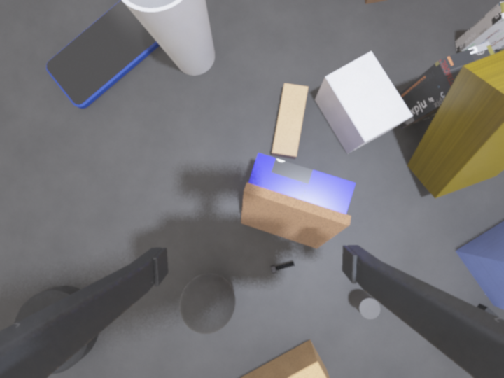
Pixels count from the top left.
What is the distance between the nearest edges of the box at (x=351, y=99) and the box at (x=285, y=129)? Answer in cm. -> 1.1
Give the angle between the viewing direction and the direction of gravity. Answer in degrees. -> 6
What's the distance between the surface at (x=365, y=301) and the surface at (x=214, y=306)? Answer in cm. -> 14.9
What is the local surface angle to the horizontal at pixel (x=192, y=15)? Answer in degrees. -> 84
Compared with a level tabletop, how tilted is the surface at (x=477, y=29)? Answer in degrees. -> 90
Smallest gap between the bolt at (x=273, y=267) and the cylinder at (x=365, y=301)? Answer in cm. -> 6.9
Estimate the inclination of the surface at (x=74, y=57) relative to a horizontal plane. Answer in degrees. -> 0
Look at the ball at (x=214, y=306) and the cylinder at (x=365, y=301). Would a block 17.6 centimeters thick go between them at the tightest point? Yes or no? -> No.
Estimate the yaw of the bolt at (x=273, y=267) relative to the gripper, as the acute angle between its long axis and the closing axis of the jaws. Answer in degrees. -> 15
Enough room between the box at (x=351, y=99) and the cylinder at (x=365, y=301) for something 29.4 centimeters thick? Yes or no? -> No.
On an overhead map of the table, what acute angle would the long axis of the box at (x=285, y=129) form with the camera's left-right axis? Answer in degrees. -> 80
